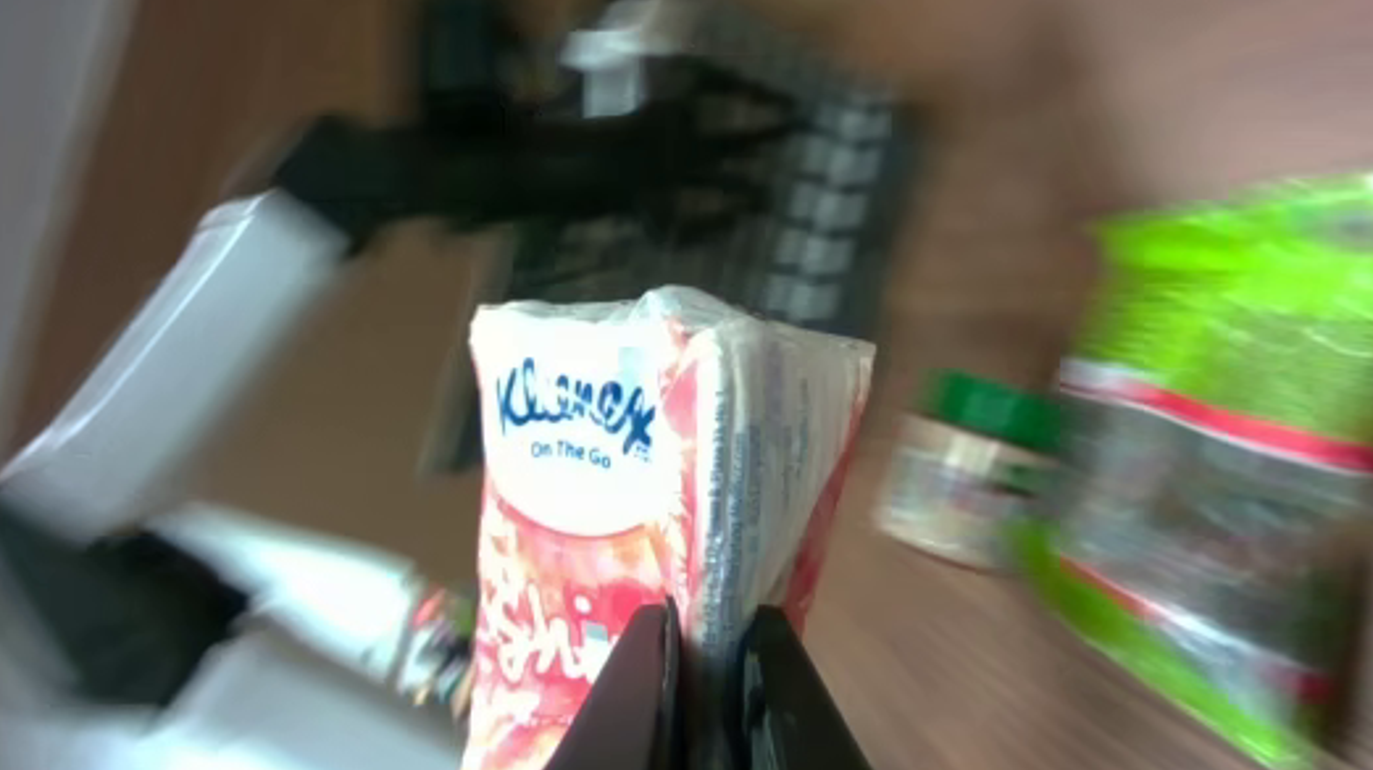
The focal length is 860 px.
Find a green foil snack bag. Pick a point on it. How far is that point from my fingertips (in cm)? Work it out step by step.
Where the fingertips would meet: at (713, 646), depth ≈ 9.5 cm
Green foil snack bag: at (1245, 371), depth ≈ 29.3 cm
Forward = object depth - fingertip depth = 29.3 - 9.5 = 19.8 cm
Right of the fingertips ≈ 18.4 cm
Down from the fingertips ≈ -2.2 cm
Distance = sqrt(forward^2 + right^2 + down^2) = sqrt(19.8^2 + 18.4^2 + (-2.2)^2) = 27.1 cm
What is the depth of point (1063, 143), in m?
0.48
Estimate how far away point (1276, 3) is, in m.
0.36
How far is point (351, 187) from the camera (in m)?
0.42
